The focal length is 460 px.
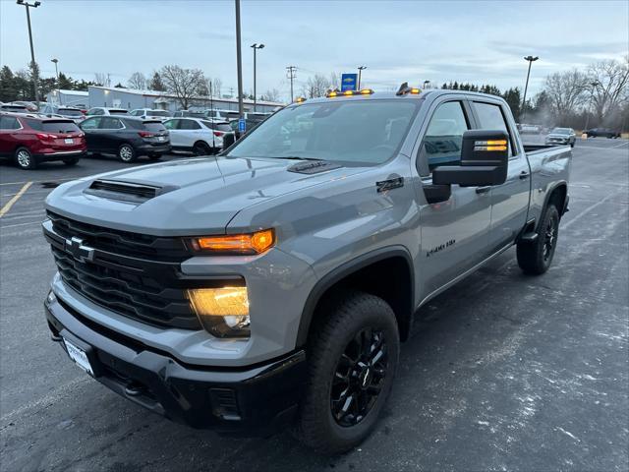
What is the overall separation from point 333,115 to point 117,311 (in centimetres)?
203

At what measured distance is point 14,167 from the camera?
1447 cm

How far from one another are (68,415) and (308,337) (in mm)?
1708

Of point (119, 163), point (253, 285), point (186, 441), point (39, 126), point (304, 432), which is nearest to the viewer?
point (253, 285)

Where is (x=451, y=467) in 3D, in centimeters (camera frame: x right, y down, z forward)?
(70, 119, 237)

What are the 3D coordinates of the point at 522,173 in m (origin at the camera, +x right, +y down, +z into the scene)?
(1.89, -0.57, 4.21)

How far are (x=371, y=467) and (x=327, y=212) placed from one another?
1.34 metres

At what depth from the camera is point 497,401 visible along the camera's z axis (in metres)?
2.93

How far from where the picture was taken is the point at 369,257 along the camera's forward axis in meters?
2.25

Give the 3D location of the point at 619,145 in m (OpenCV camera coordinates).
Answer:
(26.09, -7.77, 39.50)

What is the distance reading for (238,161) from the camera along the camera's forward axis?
2.98 metres

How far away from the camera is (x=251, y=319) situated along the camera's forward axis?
1.82 m

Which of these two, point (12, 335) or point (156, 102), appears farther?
point (156, 102)

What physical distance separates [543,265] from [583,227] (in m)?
3.30

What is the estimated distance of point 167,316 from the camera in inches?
76.2

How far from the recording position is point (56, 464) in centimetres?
238

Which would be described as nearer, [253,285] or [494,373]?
[253,285]

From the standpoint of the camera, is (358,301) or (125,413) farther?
(125,413)

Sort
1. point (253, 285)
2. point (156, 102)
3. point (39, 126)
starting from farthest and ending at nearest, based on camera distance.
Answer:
1. point (156, 102)
2. point (39, 126)
3. point (253, 285)

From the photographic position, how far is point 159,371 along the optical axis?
184 centimetres

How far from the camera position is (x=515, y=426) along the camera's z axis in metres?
2.70

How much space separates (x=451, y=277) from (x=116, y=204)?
2.27 m

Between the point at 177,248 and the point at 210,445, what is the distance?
4.35 feet
